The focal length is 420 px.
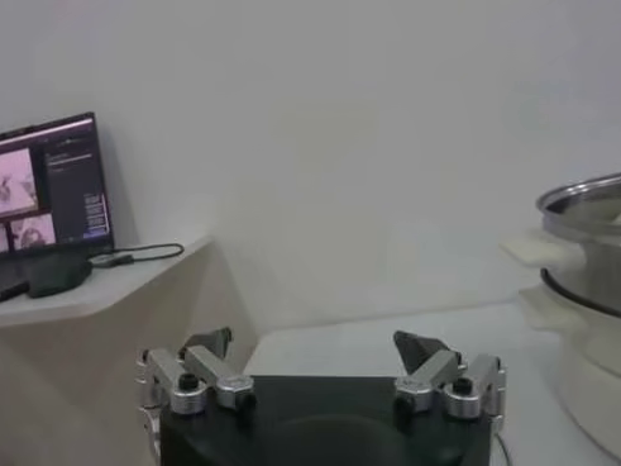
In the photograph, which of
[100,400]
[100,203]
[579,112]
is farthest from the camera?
[100,400]

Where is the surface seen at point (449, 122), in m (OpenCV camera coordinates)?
(0.224, -0.179, 0.678)

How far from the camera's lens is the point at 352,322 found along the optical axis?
753 mm

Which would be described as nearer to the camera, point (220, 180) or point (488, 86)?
point (488, 86)

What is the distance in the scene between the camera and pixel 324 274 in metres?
0.752

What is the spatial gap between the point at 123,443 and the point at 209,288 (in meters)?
0.435

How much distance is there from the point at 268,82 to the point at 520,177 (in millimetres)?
443

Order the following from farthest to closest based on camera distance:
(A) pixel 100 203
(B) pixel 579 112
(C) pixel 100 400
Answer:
(C) pixel 100 400, (A) pixel 100 203, (B) pixel 579 112

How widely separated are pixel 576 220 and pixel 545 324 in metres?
0.096

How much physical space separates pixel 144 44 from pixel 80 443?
860 mm

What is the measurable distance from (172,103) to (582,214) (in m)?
0.646

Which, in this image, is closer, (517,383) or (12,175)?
(517,383)

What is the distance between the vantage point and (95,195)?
742mm

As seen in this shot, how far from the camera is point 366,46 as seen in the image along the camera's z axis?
675mm

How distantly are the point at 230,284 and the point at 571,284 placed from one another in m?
0.564

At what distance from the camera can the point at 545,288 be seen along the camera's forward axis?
1.326ft

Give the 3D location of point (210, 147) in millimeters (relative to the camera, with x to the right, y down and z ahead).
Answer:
(-180, -152, 740)

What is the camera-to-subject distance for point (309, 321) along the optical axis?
30.43 inches

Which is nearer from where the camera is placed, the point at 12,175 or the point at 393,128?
the point at 393,128

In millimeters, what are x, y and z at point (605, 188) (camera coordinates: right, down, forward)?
(332, -51, 476)

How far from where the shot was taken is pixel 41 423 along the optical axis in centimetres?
91.8

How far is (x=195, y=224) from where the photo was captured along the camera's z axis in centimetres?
77.0

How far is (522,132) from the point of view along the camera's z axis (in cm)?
66.5
